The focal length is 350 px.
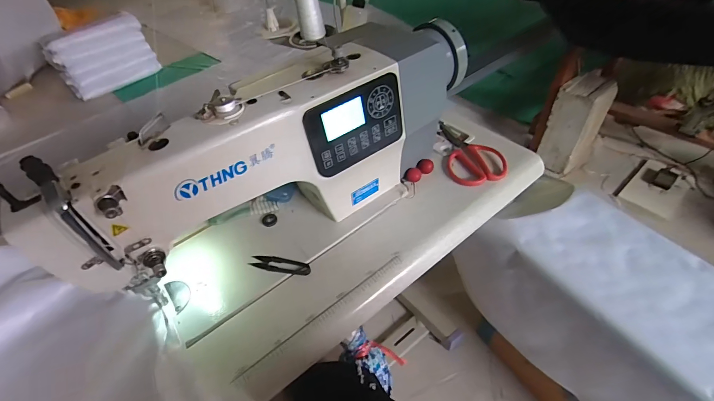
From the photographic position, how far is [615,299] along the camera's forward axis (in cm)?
66.3

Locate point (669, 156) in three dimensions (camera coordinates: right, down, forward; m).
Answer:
(1.318, -0.187, 1.485)

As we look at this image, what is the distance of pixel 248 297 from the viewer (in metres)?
0.50

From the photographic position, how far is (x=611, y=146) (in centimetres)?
158.8

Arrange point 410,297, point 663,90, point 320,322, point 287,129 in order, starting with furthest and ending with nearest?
point 663,90
point 410,297
point 320,322
point 287,129

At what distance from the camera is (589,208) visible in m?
0.80

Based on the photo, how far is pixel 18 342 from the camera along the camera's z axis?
17.99 inches

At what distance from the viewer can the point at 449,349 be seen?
1.10m

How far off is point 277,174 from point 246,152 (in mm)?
52

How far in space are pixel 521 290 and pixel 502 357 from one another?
367 mm

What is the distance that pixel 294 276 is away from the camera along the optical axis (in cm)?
51.2

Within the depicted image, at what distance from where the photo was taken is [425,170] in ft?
2.06

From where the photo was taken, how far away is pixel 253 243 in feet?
1.83

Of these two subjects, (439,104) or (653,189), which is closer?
(439,104)

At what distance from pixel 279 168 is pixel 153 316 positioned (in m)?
0.27

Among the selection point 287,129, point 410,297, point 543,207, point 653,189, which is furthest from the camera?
point 653,189

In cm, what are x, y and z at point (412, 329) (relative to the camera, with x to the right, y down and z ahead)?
(18.7, 43.5, 118.6)

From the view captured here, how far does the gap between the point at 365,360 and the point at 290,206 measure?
31.2 centimetres

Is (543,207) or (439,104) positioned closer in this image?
(439,104)

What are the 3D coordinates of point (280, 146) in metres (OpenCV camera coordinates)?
(-0.092, -0.065, 0.426)

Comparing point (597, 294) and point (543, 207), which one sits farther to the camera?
point (543, 207)

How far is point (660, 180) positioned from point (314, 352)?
158.1cm

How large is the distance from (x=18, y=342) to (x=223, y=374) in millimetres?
287
